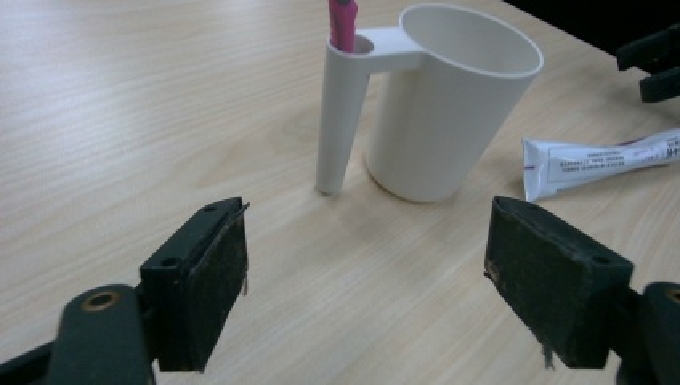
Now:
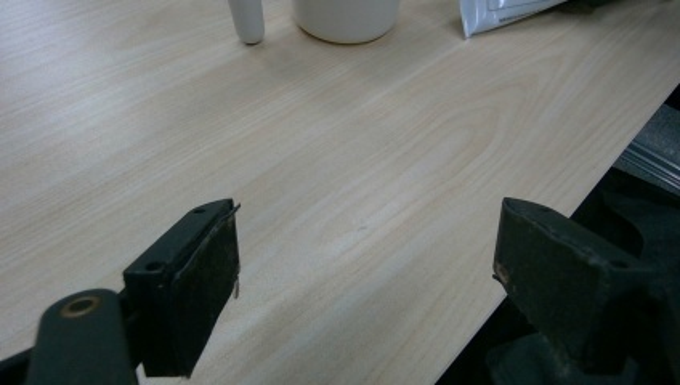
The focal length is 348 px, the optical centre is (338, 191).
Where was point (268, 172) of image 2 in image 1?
[357, 361]
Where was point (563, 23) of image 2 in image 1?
[608, 191]
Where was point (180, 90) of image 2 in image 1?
[262, 246]
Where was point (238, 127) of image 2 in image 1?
[323, 299]
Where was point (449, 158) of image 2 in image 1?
[528, 353]
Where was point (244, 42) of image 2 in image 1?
[319, 190]
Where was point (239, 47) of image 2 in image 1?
[315, 195]
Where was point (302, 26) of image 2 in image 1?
[374, 176]
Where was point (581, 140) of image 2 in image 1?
hidden
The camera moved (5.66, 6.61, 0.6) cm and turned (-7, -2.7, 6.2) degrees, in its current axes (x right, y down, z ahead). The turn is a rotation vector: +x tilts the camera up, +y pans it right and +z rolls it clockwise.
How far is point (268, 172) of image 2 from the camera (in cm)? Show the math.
In image 1: (357, 361)
Lens distortion: small
Without the rotation = (357, 361) rotated by (7, 2.7, -6.2) degrees = (387, 308)
Parallax in y = 308 − 172 = 136 px
Pixels from centre = 308 − 191 = 117 px
Depth = (focal length × move down − pixels from centre × move ahead) ÷ parallax = (348 × 6.61 − 117 × 0.6) ÷ 136 = (2300.28 − 70.2) ÷ 136 = 2230.08 ÷ 136 = 16.4 cm
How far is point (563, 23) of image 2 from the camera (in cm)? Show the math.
In image 1: (608, 191)
Lens distortion: small
Without the rotation = (608, 191) rotated by (7, 2.7, -6.2) degrees = (635, 116)
Parallax in y = 116 − 23 = 93 px
Pixels from centre = 116 − 191 = -75 px
Depth = (focal length × move down − pixels from centre × move ahead) ÷ parallax = (348 × 6.61 − (-75) × 0.6) ÷ 93 = (2300.28 − (-45)) ÷ 93 = 2345.28 ÷ 93 = 25.2 cm
